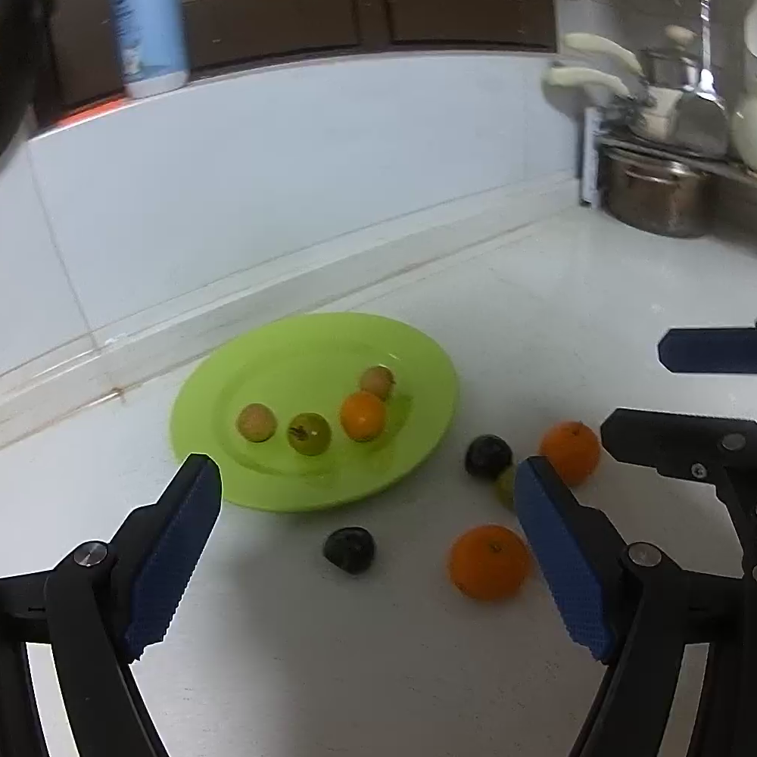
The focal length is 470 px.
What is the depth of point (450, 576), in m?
0.206
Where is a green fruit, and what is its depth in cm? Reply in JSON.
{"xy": [306, 431], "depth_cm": 29.0}
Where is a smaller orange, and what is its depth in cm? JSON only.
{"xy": [487, 561], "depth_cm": 19.7}
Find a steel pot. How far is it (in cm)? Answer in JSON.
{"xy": [660, 195], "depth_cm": 53.0}
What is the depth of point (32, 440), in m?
0.338
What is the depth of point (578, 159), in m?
0.651
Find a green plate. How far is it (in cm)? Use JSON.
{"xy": [294, 366], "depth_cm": 38.4}
